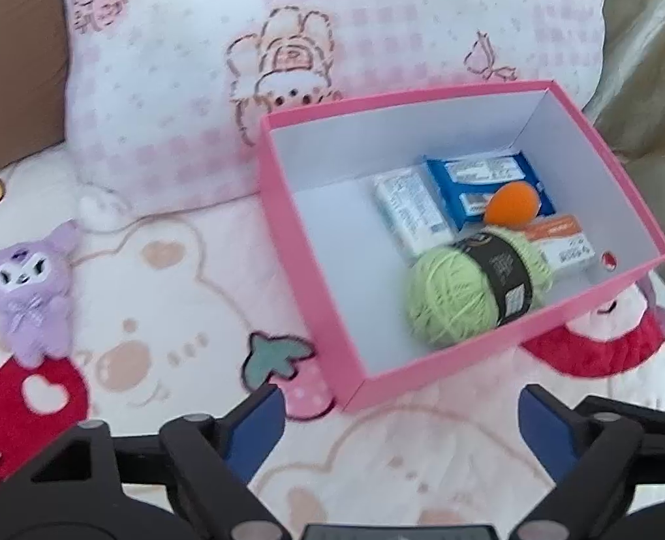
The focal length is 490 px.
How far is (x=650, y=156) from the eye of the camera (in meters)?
0.676

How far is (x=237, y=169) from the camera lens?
1.343ft

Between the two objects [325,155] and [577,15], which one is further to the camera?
[577,15]

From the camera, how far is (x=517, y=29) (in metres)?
0.448

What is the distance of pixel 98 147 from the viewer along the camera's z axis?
35.8cm

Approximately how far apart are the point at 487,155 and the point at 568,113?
10.6 cm

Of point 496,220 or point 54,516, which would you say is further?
point 496,220

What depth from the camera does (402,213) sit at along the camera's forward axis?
1.379ft

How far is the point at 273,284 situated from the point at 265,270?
0.046 ft

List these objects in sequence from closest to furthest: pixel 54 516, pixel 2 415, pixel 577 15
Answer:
pixel 54 516
pixel 2 415
pixel 577 15

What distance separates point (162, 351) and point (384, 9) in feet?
1.144

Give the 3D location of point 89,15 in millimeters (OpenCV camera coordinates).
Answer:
(-206, -205, 325)

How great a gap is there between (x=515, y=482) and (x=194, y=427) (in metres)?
0.325

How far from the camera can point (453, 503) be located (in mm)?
329

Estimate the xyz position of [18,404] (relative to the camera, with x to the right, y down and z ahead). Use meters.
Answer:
(-0.256, 0.104, 0.322)

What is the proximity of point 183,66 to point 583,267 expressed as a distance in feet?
1.312

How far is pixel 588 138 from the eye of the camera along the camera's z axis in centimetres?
39.5

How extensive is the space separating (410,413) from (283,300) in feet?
0.441

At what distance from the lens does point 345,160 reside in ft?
1.391

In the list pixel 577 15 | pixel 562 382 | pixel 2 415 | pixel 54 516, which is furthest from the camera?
pixel 577 15

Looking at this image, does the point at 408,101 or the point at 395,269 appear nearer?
the point at 408,101

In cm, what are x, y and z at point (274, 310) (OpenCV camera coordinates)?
(-4.7, 3.2, 39.0)

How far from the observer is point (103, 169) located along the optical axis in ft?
1.210
